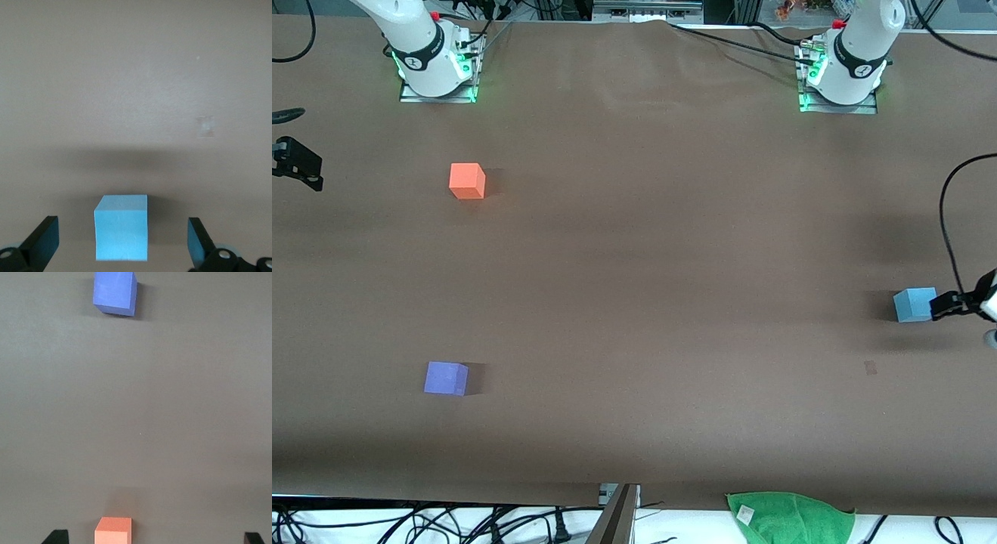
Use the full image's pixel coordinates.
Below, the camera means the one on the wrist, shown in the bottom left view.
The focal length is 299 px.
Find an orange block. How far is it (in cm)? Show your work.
Pixel: (113, 540)
Edge pixels: (94, 540), (131, 540)
Apparent size = 131 − 94 = 37 px
Actual size ≈ 7.0 cm
Distance from the camera = focal length × actual size / apparent size = 299 × 7.0 / 37 = 56.6 cm
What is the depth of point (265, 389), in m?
0.564
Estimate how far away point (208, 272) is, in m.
0.525
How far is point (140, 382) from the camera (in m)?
0.555
